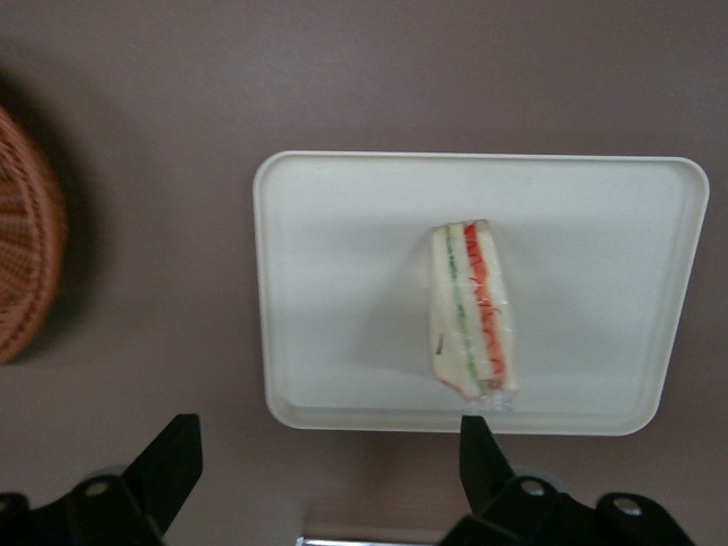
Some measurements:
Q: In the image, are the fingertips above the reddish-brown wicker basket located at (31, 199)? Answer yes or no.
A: No.
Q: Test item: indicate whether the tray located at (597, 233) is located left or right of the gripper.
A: Looks like right.
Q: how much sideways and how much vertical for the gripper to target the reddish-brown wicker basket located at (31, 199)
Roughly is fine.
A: Move 0.24 m to the left and 0.08 m up.
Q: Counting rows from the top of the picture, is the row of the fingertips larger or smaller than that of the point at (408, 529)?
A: The row number is smaller for the fingertips.
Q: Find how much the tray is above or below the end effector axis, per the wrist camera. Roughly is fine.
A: Around 0.05 m up, I think.
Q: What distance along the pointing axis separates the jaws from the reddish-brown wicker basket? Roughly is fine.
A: 0.18 m or so.
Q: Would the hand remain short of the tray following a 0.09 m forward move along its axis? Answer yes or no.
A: Yes
